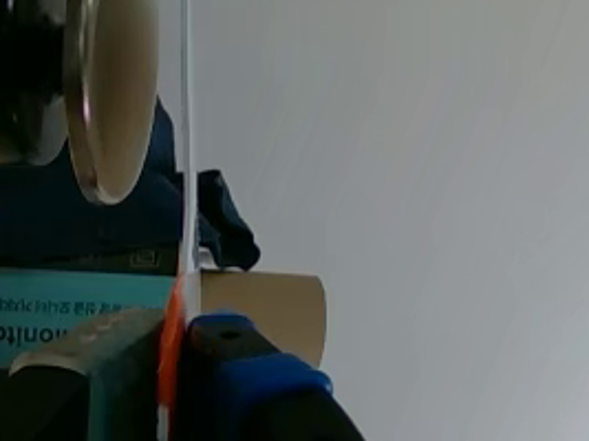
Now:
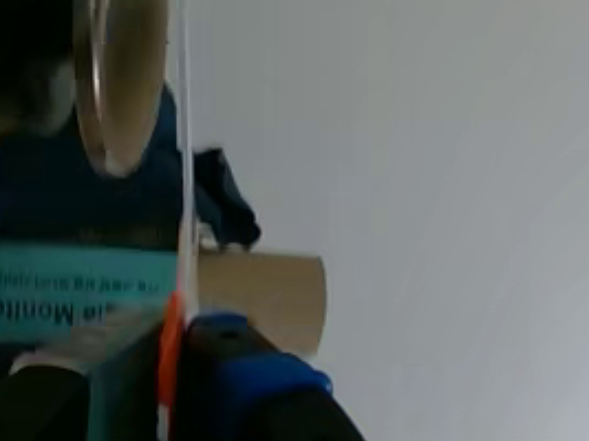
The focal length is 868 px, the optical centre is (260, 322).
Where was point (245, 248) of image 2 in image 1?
[245, 269]
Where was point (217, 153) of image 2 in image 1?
[215, 174]
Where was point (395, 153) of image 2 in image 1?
[391, 172]
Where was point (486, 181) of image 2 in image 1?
[481, 198]
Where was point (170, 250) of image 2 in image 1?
[169, 272]
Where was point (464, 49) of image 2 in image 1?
[455, 68]
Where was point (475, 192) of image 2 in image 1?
[471, 209]
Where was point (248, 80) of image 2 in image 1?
[242, 104]
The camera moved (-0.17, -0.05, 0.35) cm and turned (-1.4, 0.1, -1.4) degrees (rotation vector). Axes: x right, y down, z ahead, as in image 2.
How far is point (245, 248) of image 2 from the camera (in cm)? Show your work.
In image 1: (245, 269)
Lens distortion: small
With the camera's turn undone = (245, 269) rotated by (1.4, -0.1, 1.4) degrees = (245, 247)
Disparity in y = 247 - 248 = -1 px, too small to triangulate
Depth ≈ 66.3 cm
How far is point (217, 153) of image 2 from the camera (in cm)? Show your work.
In image 1: (215, 174)
Lens distortion: small
With the camera's turn undone = (215, 174) rotated by (1.4, -0.1, 1.4) degrees = (217, 151)
Disparity in y = 151 - 153 = -2 px, too small to triangulate
Depth ≈ 68.8 cm
